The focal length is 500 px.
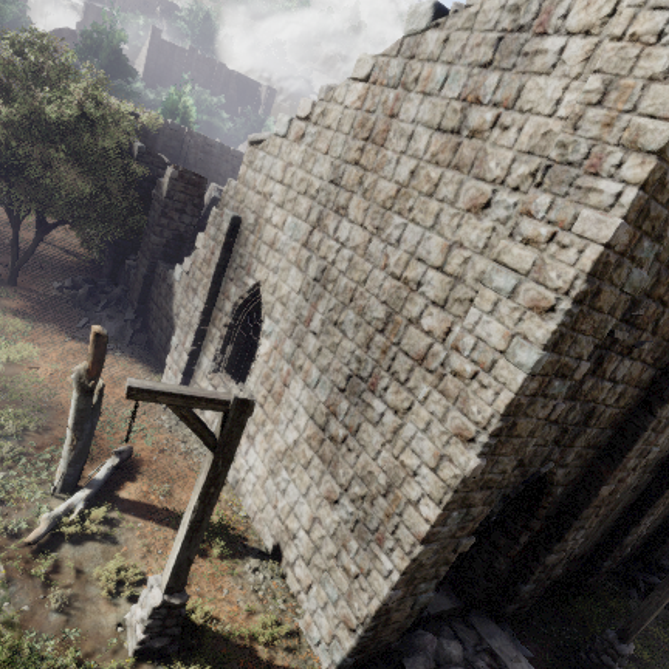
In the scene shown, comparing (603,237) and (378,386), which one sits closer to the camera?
(603,237)

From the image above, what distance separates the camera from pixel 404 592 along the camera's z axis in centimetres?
767

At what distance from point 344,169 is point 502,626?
10993 millimetres

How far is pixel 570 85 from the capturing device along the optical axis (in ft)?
22.3

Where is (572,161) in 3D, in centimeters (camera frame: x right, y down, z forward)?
(285, -204, 633)

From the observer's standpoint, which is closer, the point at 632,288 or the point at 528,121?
the point at 632,288

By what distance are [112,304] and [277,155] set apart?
1018 cm

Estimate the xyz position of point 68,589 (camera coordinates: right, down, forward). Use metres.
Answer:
(-4.46, 4.28, 7.76)

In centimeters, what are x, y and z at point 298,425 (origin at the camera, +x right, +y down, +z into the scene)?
(-79, 198, 1046)

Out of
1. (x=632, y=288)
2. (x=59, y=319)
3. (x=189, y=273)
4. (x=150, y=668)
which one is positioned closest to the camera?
(x=632, y=288)

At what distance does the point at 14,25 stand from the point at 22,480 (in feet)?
280

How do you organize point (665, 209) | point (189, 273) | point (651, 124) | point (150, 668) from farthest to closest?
1. point (189, 273)
2. point (150, 668)
3. point (665, 209)
4. point (651, 124)

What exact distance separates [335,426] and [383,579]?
9.78ft

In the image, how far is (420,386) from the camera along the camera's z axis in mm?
8023

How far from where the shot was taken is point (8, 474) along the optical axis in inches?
386

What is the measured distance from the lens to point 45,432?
11.4m

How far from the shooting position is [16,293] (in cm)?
1806

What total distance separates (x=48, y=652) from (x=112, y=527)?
2.84 meters

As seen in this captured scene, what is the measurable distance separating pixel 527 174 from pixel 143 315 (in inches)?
610

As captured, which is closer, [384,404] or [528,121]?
[528,121]

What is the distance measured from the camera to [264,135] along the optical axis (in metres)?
13.4

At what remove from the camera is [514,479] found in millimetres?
8647

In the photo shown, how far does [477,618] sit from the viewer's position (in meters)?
10.7
